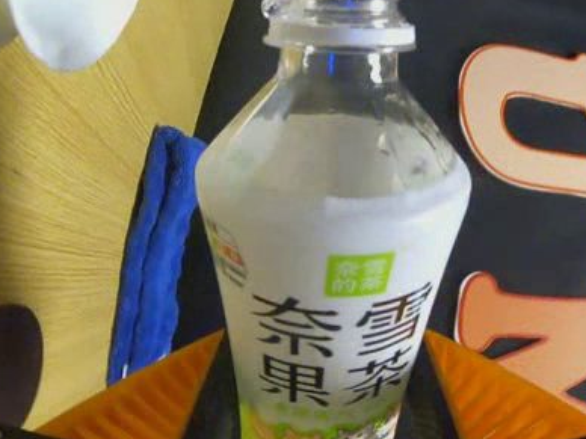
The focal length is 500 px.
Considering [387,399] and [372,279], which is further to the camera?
[387,399]

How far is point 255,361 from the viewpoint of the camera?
102 mm

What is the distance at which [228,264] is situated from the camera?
0.089m

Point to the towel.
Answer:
(156, 251)

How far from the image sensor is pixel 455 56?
610mm

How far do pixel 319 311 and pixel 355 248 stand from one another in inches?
0.65

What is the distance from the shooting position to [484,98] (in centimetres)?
60.4

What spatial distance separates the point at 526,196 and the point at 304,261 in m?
0.580

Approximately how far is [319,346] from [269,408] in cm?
3.4

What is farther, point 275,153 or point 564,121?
point 564,121

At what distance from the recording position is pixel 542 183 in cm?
58.4

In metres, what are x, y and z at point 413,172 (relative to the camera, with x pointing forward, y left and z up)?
(0.080, -0.020, 0.009)

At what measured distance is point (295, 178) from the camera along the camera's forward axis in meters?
0.078

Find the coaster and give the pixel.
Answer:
(0, 365)

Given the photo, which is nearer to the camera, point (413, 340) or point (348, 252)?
point (348, 252)

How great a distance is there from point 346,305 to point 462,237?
1.648ft

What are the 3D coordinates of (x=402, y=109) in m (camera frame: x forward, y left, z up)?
(0.085, -0.020, 0.023)

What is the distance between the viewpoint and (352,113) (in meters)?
0.082

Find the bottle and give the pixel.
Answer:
(334, 251)

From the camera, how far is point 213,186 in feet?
0.278
